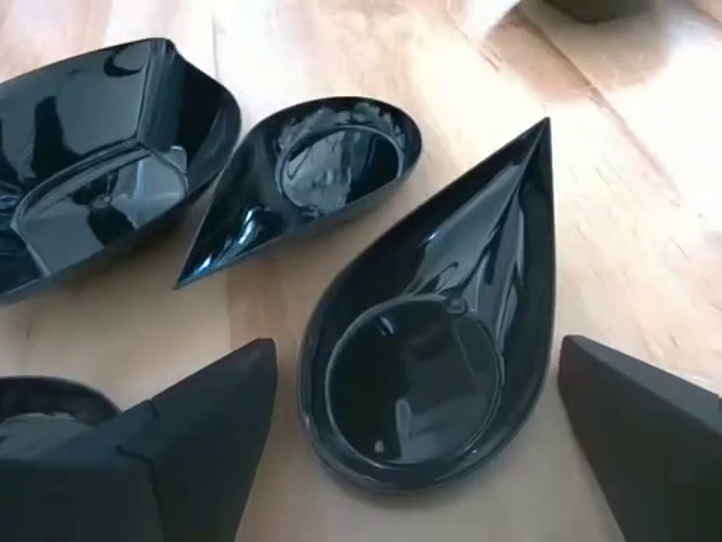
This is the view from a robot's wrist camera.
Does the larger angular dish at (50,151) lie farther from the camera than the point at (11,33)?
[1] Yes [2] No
2
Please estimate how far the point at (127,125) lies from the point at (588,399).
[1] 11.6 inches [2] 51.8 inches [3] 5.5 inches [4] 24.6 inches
3
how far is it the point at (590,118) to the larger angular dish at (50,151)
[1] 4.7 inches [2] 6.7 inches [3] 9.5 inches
2
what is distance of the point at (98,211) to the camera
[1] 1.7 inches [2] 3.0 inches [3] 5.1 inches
3
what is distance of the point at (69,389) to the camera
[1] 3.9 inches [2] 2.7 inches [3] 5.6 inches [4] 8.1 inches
1
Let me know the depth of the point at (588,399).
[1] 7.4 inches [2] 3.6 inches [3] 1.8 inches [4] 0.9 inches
2
